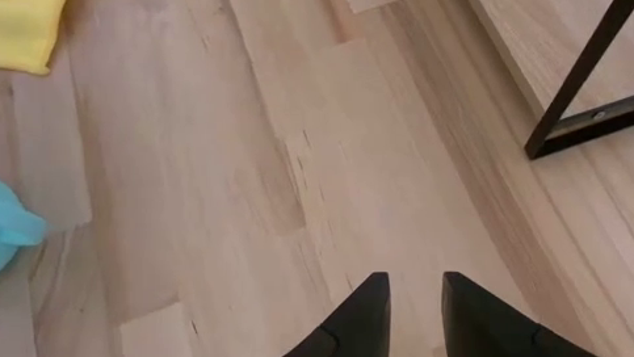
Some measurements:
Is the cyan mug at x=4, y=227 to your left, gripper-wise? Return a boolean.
True

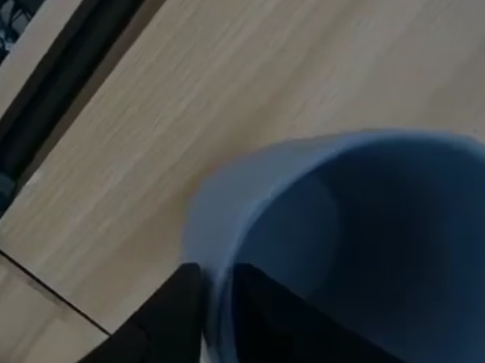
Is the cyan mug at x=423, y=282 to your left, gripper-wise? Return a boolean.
False

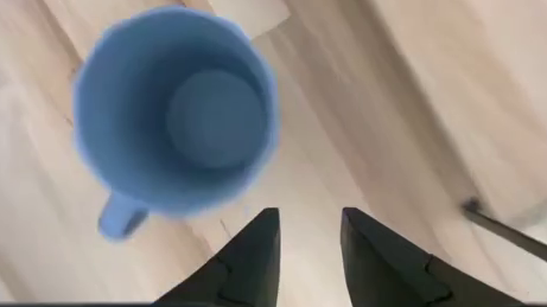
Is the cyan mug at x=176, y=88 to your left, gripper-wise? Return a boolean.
True

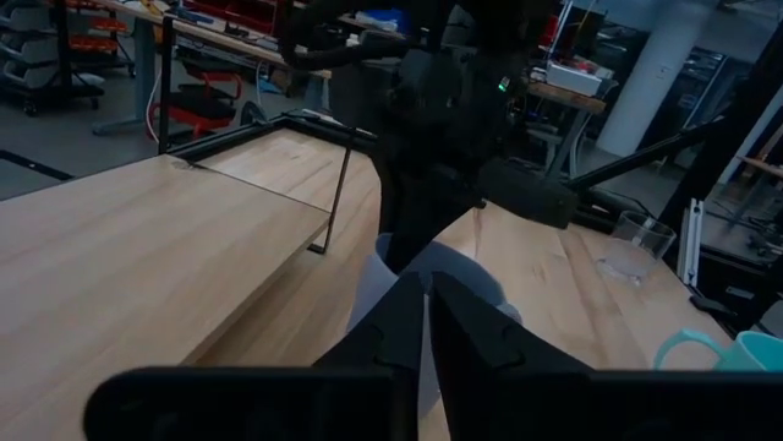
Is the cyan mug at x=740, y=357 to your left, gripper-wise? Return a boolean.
False

